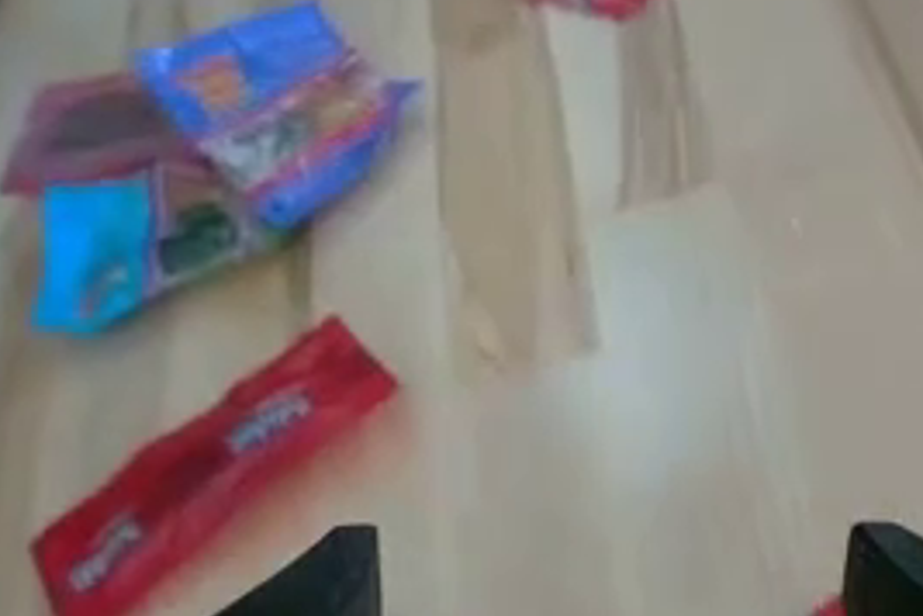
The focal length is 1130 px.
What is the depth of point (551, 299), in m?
0.320
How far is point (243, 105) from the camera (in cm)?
38.6
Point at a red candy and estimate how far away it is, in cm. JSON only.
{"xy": [202, 472], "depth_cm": 31.0}
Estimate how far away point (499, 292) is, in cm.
32.8
